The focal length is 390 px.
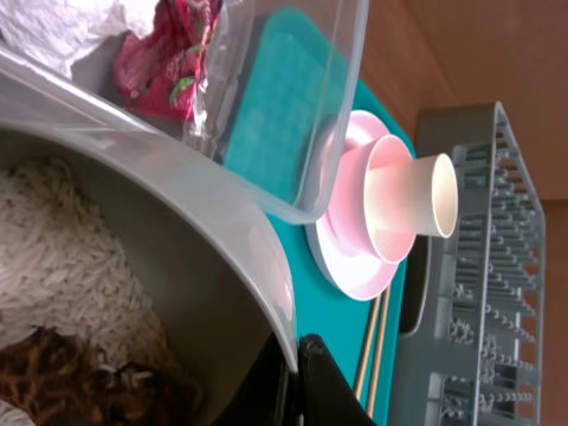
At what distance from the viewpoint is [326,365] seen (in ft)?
0.241

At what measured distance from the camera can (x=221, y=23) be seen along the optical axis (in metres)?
0.259

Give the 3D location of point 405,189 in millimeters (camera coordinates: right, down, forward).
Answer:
(106, -20, 334)

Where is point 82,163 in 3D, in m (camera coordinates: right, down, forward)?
(-0.059, -0.014, 0.114)

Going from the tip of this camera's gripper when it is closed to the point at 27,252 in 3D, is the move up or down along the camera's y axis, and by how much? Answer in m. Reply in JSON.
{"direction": "up", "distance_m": 0.022}

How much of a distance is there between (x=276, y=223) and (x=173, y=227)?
181 mm

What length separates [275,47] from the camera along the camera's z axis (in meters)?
0.301

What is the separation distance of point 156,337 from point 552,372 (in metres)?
1.093

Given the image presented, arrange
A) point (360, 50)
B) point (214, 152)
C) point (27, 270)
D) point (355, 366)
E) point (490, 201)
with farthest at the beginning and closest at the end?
point (490, 201) → point (355, 366) → point (214, 152) → point (360, 50) → point (27, 270)

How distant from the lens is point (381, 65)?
1.509 feet

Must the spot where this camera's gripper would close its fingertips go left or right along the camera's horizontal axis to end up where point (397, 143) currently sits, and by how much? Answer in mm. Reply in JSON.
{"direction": "right", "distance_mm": 105}

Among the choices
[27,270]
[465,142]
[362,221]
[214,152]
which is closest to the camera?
[27,270]

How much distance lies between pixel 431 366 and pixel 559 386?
0.718m

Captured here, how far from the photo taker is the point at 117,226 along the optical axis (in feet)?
0.424

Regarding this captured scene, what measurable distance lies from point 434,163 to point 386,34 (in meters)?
0.234

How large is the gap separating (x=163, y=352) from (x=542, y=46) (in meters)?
0.642

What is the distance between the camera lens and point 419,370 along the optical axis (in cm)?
43.4

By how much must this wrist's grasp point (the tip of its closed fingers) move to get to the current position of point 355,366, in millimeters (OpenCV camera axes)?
(73, 125, 301)

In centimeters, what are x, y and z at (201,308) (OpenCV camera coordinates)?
(-2.9, 3.4, 13.7)

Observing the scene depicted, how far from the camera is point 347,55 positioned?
0.206 metres

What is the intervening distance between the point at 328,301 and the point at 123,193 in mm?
272

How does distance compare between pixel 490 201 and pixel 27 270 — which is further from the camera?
pixel 490 201

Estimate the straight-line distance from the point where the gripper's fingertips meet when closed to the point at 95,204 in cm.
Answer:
7.8

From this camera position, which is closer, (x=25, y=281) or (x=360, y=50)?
(x=25, y=281)

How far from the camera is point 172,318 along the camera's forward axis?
0.465 feet

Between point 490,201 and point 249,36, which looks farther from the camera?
point 490,201

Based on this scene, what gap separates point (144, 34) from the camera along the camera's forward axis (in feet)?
0.660
